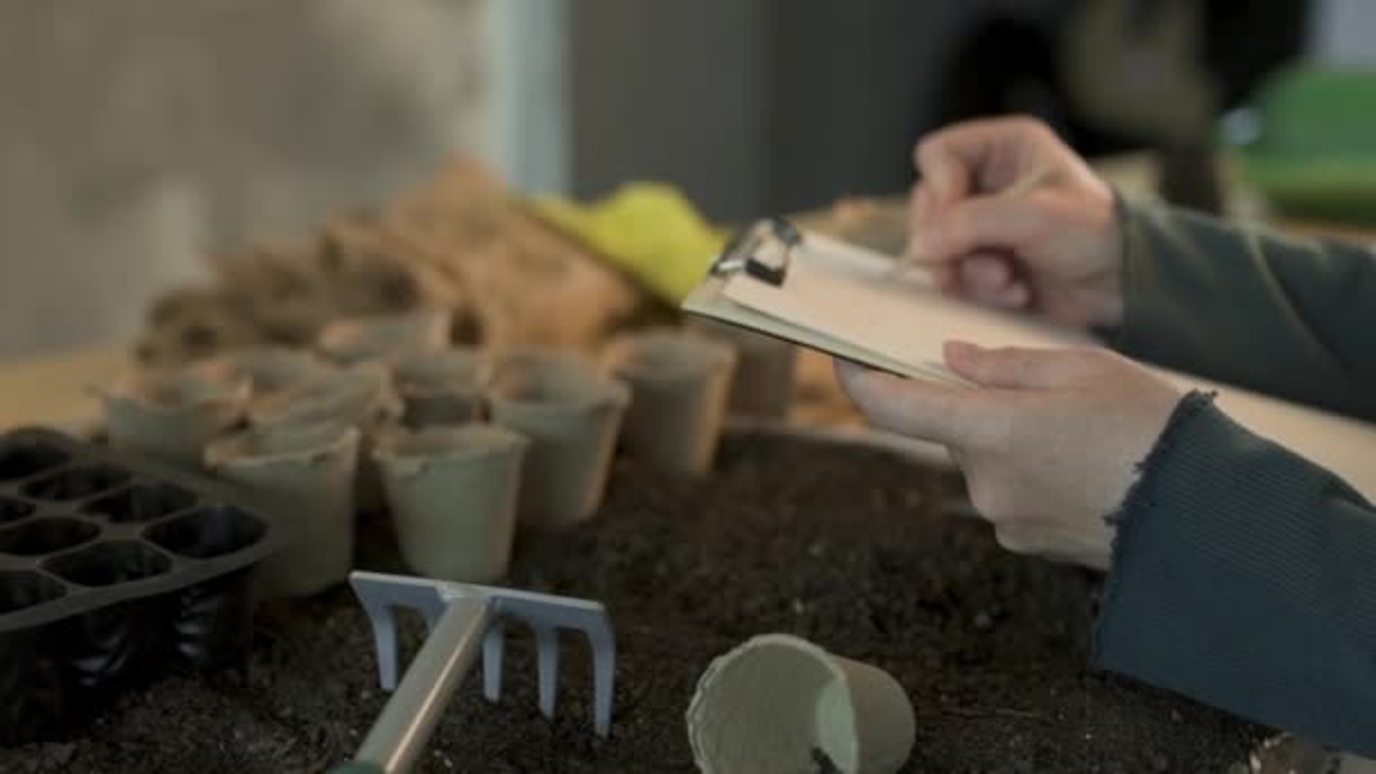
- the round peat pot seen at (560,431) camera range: 42.0 inches
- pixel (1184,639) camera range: 34.4 inches
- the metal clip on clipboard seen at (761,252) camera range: 40.5 inches
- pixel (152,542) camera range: 36.8 inches
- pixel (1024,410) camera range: 34.5 inches
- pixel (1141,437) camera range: 34.2 inches
